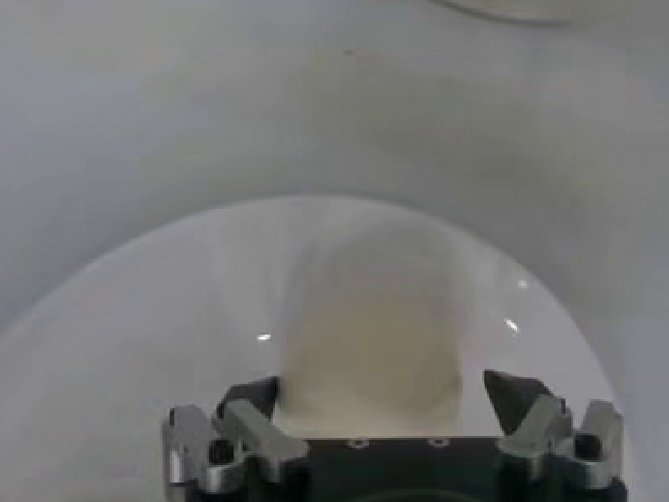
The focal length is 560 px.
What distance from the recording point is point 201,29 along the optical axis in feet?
0.785

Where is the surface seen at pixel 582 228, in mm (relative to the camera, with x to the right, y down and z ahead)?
(129, -12, 283)

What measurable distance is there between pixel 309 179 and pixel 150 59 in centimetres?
8.2

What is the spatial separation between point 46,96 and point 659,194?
30.3 cm

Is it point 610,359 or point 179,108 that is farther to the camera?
point 610,359

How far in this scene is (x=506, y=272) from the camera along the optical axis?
242mm

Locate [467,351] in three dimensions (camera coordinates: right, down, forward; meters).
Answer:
(0.061, 0.046, 0.252)

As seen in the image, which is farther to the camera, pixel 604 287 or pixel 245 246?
pixel 604 287

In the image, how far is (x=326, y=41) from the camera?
0.253 m

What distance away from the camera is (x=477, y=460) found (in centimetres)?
15.4

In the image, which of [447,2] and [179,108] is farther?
[447,2]

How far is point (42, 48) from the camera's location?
0.735ft

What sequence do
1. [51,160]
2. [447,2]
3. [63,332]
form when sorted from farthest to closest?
[447,2] → [51,160] → [63,332]

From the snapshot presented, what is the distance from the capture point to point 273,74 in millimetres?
246

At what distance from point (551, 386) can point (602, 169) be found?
0.119 metres

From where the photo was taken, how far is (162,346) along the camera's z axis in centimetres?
21.9

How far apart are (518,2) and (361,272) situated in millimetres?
162

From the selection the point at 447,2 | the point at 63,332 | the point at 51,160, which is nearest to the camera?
the point at 63,332

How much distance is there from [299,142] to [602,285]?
0.174 meters

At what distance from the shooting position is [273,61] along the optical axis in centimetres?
24.6

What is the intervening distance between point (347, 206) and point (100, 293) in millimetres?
98

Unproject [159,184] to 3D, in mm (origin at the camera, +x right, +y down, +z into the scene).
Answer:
(-72, -27, 233)

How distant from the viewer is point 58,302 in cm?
19.8
